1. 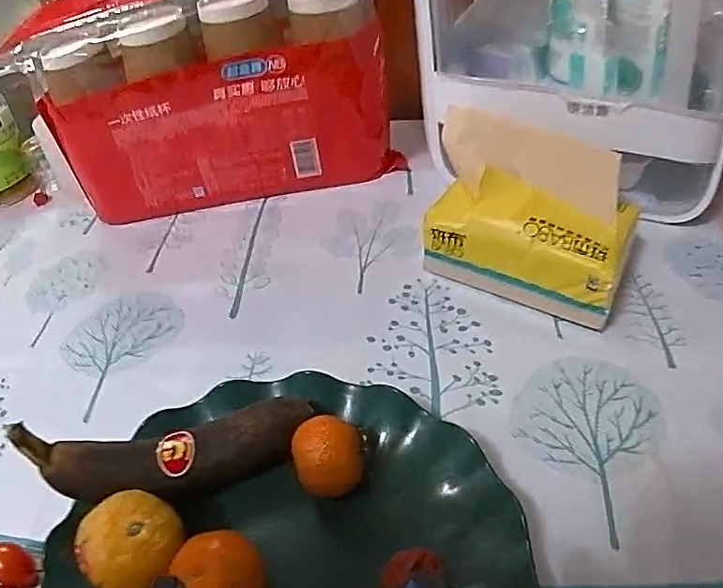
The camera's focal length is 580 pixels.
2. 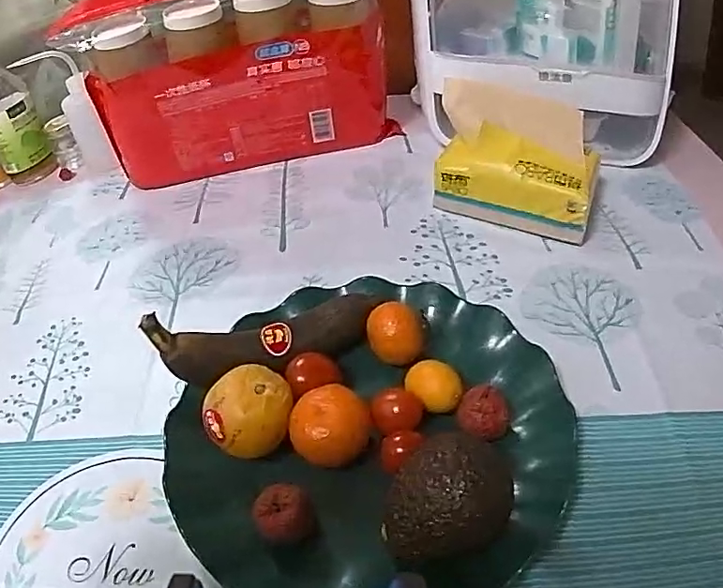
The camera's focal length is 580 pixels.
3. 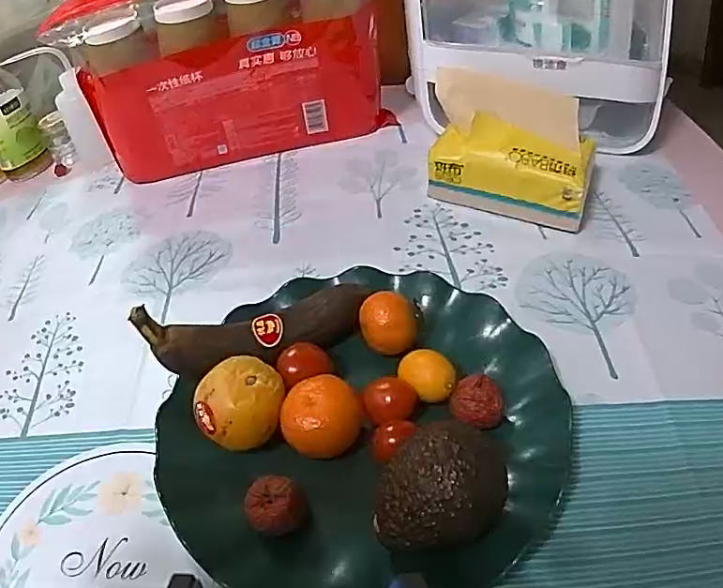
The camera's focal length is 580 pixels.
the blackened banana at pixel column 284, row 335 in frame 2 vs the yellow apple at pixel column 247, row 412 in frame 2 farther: the blackened banana
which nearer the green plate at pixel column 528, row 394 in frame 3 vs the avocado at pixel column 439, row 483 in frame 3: the avocado
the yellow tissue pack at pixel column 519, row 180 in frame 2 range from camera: 457 mm
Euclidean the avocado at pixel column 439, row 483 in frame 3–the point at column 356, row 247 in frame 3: 256 mm
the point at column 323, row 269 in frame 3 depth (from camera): 448 mm
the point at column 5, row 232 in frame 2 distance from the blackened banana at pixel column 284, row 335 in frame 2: 448 mm
